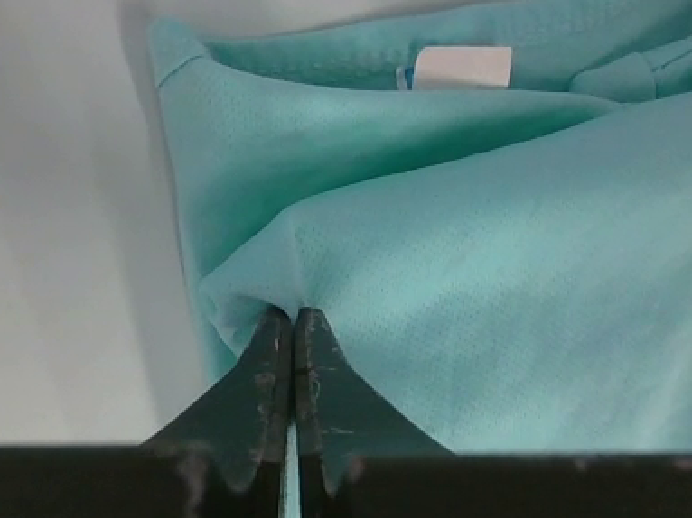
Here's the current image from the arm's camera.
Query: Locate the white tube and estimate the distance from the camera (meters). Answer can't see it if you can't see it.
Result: can't see it
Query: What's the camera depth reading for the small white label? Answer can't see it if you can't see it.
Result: Approximately 0.178 m
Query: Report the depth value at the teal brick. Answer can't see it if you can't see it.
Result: can't see it
